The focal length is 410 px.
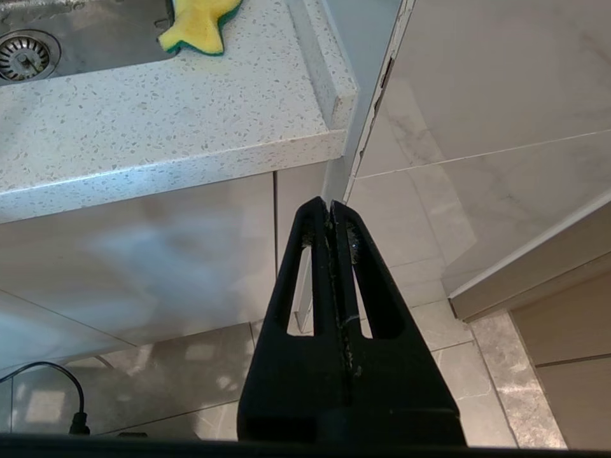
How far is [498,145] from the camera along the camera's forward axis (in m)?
0.340

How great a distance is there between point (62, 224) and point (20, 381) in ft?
2.547

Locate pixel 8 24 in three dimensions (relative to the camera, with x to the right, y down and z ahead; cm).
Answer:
(-46.4, -32.0, 61.6)

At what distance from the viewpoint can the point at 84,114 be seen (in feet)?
0.967

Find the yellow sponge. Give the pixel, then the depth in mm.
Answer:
(197, 25), 309 mm

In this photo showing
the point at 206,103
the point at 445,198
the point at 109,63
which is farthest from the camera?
the point at 109,63

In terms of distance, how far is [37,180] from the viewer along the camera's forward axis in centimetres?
27.1

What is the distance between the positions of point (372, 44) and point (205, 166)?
5.50 inches

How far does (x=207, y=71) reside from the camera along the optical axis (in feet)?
1.031

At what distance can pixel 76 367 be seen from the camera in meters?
0.910

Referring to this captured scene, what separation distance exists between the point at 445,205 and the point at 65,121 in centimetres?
35.9

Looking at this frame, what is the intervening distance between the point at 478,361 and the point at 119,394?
830mm

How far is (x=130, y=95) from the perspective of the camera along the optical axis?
0.303m

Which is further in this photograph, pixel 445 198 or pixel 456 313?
pixel 456 313

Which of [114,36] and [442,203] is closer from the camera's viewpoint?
[442,203]

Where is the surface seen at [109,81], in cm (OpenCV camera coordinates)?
(-15.1, -11.3, 30.8)

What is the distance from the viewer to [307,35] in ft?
0.987

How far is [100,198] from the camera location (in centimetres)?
29.6
